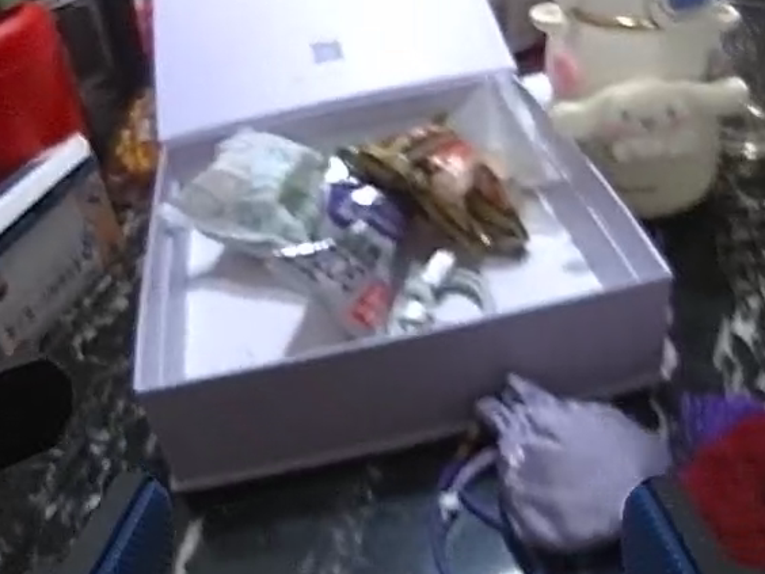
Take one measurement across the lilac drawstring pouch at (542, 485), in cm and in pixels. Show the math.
Real size ≈ 5.7 cm
Endpoints: (514, 532), (595, 400)
Apparent size = √((595 - 514)² + (532 - 400)²) = 155 px
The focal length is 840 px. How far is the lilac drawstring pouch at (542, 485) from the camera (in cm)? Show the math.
Depth = focal length · real size / apparent size = 840 · 5.7 / 155 = 30.9 cm
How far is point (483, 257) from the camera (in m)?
0.44
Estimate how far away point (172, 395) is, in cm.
31.4
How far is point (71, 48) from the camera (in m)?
0.55
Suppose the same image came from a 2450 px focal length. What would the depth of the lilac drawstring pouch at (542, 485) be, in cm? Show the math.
Depth = focal length · real size / apparent size = 2450 · 5.7 / 155 = 90.1 cm
